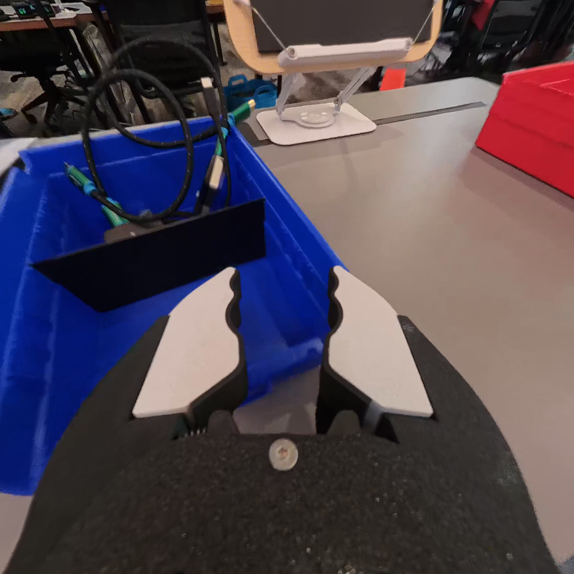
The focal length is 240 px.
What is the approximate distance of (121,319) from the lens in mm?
243

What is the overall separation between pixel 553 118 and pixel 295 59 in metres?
0.374

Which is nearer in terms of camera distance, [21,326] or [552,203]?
[21,326]

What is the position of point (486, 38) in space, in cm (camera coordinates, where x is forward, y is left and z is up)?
(193.0, -159.7, 199.0)

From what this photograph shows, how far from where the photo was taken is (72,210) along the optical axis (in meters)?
0.275

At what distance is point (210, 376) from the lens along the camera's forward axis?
2.70 inches

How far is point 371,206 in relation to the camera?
1.150 feet

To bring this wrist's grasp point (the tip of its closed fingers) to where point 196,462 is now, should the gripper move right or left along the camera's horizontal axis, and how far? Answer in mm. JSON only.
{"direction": "left", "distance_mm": 17}

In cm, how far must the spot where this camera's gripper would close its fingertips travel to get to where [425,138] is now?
51.1

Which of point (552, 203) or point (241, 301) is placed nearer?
point (241, 301)

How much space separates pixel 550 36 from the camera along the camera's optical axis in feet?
7.334

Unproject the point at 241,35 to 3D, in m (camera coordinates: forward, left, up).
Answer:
(0.326, 0.061, 0.340)

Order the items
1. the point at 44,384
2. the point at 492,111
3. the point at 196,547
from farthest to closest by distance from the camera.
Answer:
the point at 492,111 > the point at 44,384 > the point at 196,547

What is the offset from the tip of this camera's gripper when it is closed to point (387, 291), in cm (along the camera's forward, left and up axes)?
(12.1, -11.2, -1.5)

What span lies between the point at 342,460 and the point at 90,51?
8.901 feet

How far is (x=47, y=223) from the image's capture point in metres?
0.227

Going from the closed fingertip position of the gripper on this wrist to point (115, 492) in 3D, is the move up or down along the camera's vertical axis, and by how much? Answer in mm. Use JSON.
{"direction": "down", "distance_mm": 47}

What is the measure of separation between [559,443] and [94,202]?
19.73 inches

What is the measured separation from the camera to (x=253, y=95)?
182.0cm

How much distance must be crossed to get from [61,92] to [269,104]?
1832 mm

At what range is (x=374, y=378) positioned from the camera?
2.69 inches

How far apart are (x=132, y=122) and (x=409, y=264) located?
275.1cm

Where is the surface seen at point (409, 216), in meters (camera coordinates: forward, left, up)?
(0.336, -0.171, 0.098)

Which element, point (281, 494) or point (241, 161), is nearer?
point (281, 494)

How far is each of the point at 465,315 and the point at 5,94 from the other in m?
4.448

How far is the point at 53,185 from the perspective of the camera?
0.847ft

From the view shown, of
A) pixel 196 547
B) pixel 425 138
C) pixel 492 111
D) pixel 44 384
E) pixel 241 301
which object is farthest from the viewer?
pixel 425 138
